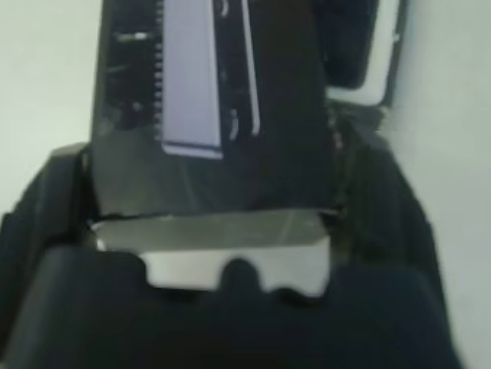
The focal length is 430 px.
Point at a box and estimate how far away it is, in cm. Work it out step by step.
Position in the image: (209, 115)
Edge pixels: (99, 51), (315, 43)
Size in the image = √((315 − 99)² + (51 − 43)²) = 216 px
Physical size ≈ 5.1 cm
Depth = focal length × physical size ÷ size in the image = 430 × 5.1 ÷ 216 = 10.2 cm
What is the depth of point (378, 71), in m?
0.148
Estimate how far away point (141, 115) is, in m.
0.094
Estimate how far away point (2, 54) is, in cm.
19.7
